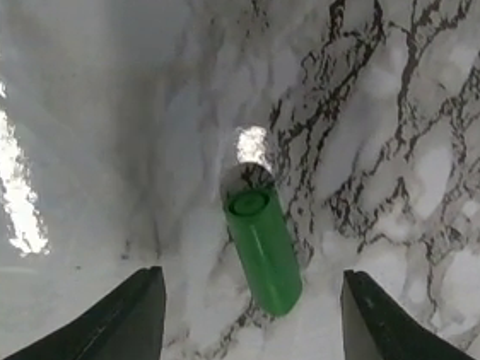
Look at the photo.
I need the width of the green pen cap seen at (253, 214).
=> 12 mm.
